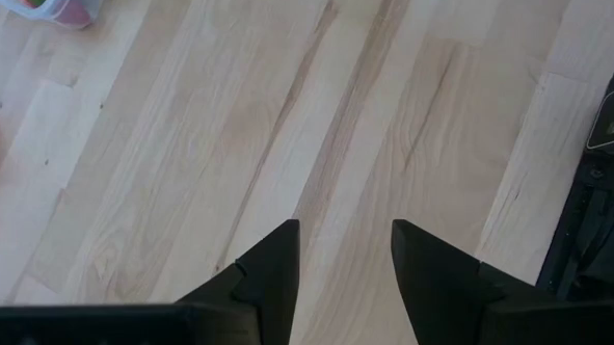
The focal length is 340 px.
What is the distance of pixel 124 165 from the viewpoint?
0.33 m

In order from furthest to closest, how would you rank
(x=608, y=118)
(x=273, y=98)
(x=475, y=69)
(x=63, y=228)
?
(x=63, y=228) → (x=273, y=98) → (x=475, y=69) → (x=608, y=118)

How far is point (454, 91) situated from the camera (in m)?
0.27

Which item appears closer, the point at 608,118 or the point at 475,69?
the point at 608,118

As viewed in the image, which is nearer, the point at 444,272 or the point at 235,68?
the point at 444,272

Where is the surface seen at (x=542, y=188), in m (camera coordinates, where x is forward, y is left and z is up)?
(0.239, -0.173, -0.012)

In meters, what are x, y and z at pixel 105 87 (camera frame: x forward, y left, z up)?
(0.356, 0.210, 0.088)

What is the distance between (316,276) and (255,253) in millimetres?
200

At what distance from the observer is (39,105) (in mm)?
374

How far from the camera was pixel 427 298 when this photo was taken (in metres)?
0.08

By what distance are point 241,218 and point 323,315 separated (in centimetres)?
10.5

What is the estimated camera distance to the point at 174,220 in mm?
309

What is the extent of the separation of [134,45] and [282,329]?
367mm

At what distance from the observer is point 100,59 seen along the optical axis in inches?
14.33

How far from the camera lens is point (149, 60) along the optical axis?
347mm

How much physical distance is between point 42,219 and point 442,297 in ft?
1.34

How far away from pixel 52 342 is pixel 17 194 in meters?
0.43

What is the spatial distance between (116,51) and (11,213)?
0.20 m

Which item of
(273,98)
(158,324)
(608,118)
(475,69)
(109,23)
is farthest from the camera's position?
(109,23)

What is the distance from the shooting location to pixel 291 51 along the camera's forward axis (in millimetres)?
309

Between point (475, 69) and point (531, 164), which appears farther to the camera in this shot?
point (475, 69)

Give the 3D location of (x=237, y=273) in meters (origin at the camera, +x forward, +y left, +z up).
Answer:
(0.069, 0.014, -0.021)

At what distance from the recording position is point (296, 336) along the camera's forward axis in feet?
0.87
